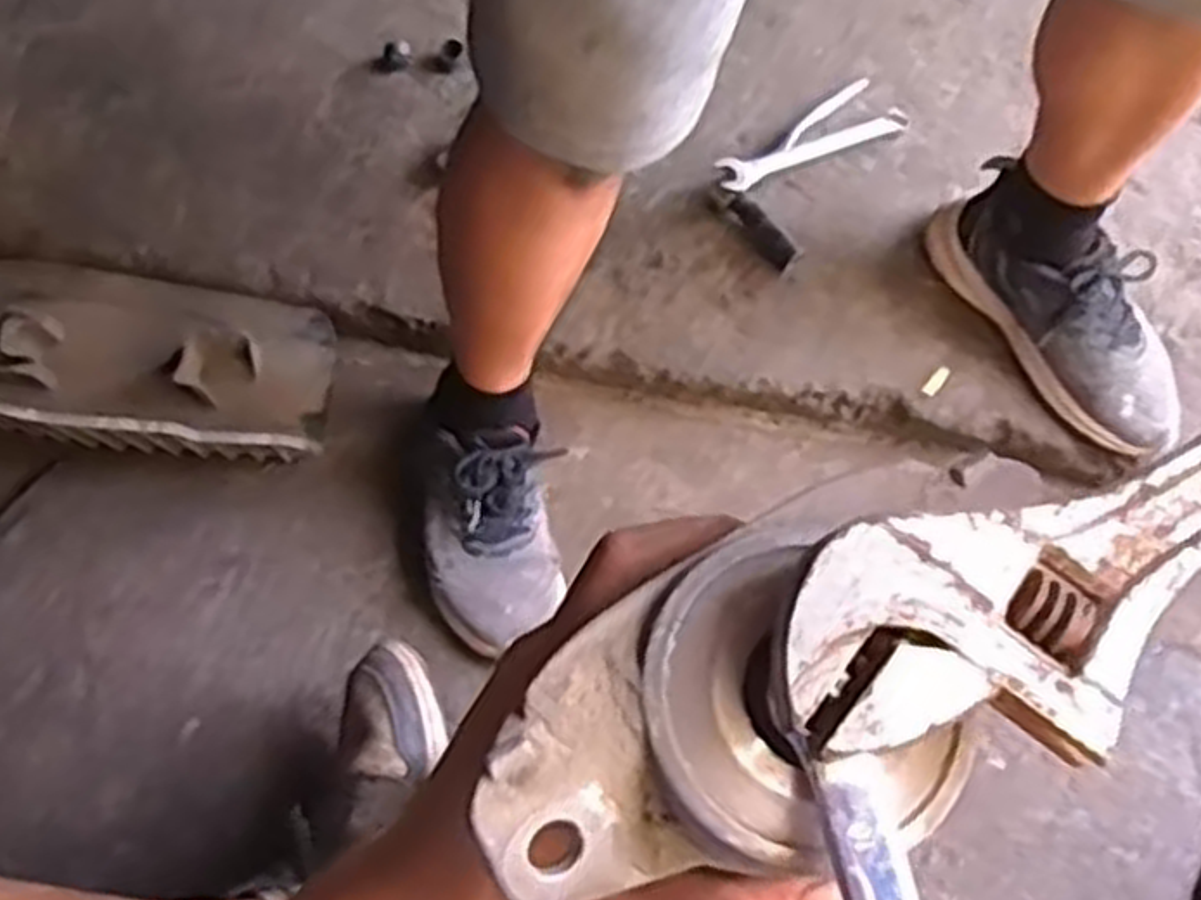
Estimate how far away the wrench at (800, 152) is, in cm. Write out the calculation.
Edges: (716, 183), (900, 113)
True size parallel to the image plane ≈ 18.8 cm
Size in the image = √((900 − 716)² + (183 − 113)²) = 197 px
Focal length ≈ 1220 px
Distance = focal length × true size / size in the image = 1220 × 18.8 / 197 = 116.4 cm
